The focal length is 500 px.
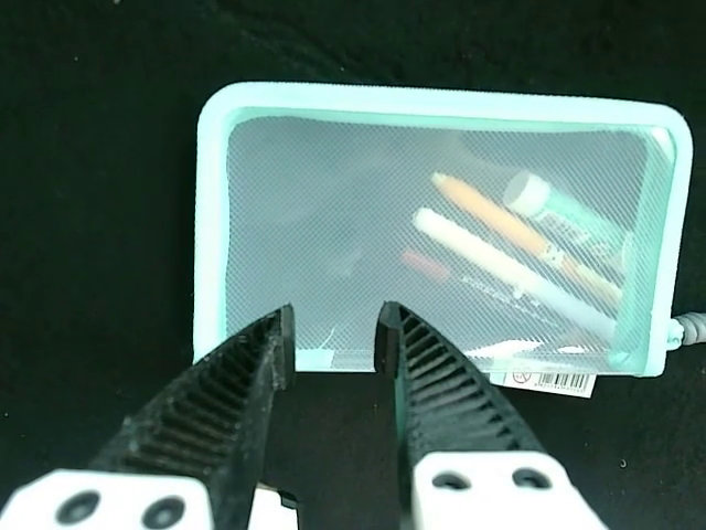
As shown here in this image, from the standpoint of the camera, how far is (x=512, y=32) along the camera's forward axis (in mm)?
251

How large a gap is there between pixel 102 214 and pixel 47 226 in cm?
3.5

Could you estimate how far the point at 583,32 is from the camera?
24.4 cm

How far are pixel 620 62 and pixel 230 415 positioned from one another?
24.4 cm

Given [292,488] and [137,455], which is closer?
[137,455]

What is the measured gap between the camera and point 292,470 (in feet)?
0.84

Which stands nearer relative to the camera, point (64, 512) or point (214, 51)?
point (64, 512)

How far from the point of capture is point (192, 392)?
3.96 inches

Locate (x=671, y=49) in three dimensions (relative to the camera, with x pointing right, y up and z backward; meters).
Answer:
(0.151, 0.101, -0.235)

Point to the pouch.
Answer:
(332, 199)

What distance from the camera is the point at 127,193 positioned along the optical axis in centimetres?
28.5

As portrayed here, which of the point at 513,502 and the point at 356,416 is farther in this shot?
the point at 356,416

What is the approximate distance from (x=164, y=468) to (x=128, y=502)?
0.036ft

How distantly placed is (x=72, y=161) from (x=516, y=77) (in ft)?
0.82

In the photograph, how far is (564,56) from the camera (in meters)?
0.24

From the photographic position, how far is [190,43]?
28.0 cm

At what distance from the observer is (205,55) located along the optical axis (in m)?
0.28

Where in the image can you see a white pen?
(507, 277)

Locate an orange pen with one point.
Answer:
(496, 221)

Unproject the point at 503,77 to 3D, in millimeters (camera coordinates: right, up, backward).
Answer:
(75, 93, -250)
